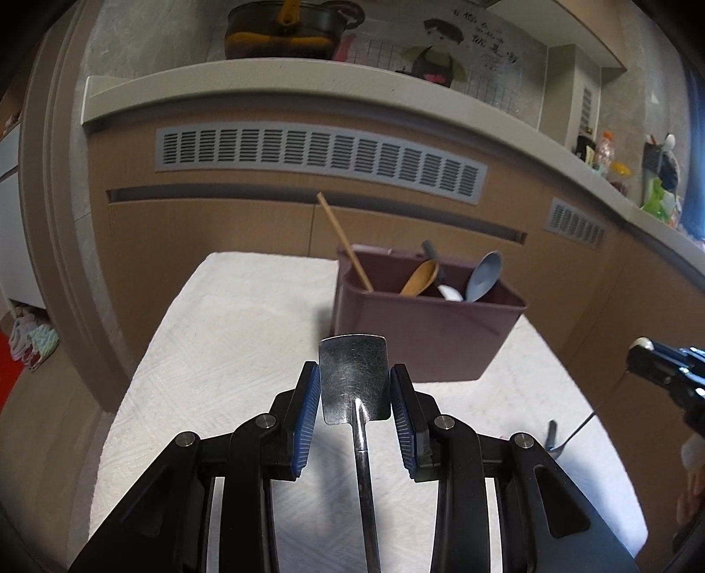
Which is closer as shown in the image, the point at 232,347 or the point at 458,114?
the point at 232,347

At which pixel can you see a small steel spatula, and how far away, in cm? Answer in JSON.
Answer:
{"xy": [355, 379], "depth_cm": 11.6}

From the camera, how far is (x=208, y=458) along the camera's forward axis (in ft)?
0.205

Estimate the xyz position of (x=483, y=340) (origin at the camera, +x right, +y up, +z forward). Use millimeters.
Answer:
(128, -41, 243)

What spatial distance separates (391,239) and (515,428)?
14.27 inches

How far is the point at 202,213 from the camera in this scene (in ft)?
1.337

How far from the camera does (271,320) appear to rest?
0.309 m

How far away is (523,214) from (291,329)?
19.48 inches

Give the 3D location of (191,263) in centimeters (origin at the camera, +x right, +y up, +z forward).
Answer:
(-31.3, 6.7, 45.4)

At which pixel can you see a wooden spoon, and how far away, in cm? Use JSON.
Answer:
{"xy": [419, 278], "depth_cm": 26.6}

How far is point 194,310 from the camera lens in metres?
0.288

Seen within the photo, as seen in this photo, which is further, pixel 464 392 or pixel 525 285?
pixel 525 285

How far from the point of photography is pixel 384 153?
38.8cm

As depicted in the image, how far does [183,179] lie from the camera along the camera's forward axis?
1.202ft

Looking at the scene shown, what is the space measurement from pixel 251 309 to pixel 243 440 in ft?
0.888

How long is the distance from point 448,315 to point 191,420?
236 mm

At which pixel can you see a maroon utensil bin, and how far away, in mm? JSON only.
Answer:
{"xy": [423, 335], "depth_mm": 228}

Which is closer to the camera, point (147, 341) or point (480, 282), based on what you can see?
point (480, 282)

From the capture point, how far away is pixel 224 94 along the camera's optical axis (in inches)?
11.68

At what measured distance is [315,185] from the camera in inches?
16.08
